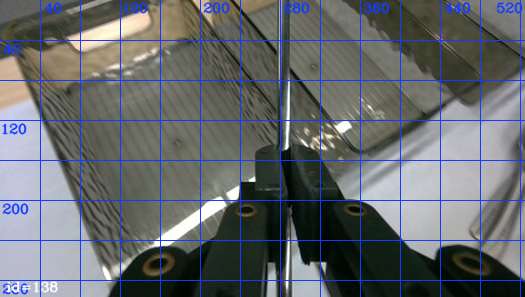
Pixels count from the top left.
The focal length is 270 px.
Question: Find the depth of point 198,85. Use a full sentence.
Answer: Measured from the camera, point 198,85 is 12.0 in away.

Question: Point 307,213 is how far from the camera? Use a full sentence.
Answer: The z-distance from the camera to point 307,213 is 3.0 in.

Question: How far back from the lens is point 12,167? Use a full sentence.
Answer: From the look of it, point 12,167 is 9.9 in from the camera.

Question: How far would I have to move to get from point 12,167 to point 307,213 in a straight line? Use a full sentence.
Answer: The real-world distance between point 12,167 and point 307,213 is approximately 12.0 in.

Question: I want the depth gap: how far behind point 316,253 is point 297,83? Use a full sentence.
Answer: Measured from the camera, point 297,83 sits behind point 316,253 by 5.8 in.

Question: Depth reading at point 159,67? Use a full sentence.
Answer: From where the picture was taken, point 159,67 is about 12.3 in away.

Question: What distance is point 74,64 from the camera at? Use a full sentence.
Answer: The camera sees point 74,64 at a depth of 11.1 in.

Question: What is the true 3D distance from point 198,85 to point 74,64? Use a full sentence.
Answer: The Euclidean distance from point 198,85 to point 74,64 measures 5.1 in.

